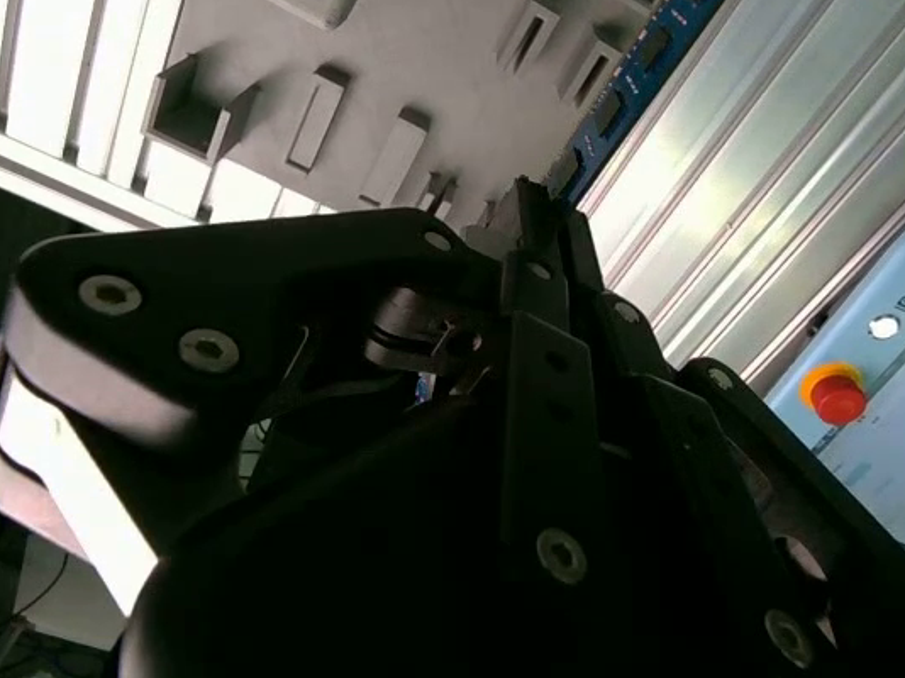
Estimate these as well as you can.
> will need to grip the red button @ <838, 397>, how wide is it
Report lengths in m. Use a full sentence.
Measured across, the red button @ <838, 397> comes to 0.027 metres.
